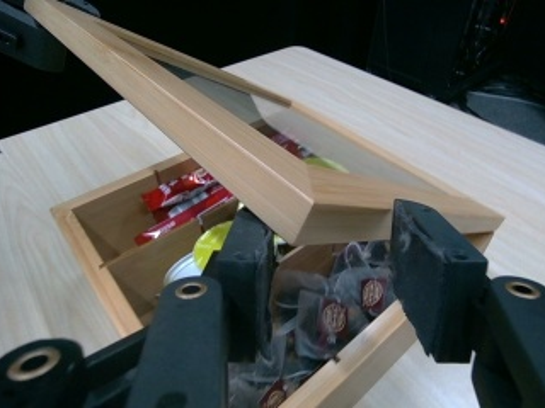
Need to know the nearer one: the point at <518, 124> or the point at <19, 33>. -> the point at <19, 33>
Camera-to-point at <387, 354> range? -> 225 mm
What's farther from the viewpoint: the point at <530, 102> or the point at <193, 28>? -> the point at <530, 102>
Estimate the distance from the camera to the point at <157, 150>. -> 469 mm
